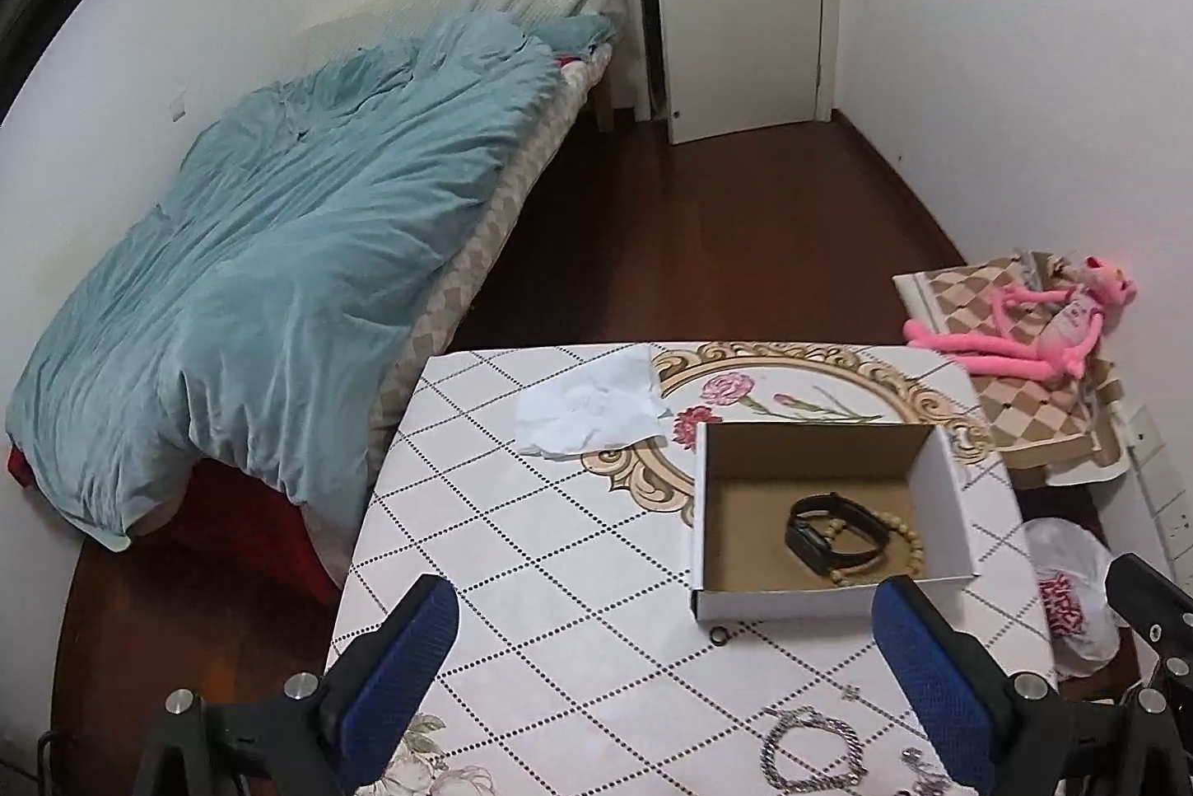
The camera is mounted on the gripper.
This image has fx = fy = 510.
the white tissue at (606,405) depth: 43.9 centimetres
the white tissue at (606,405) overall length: 13.2 centimetres
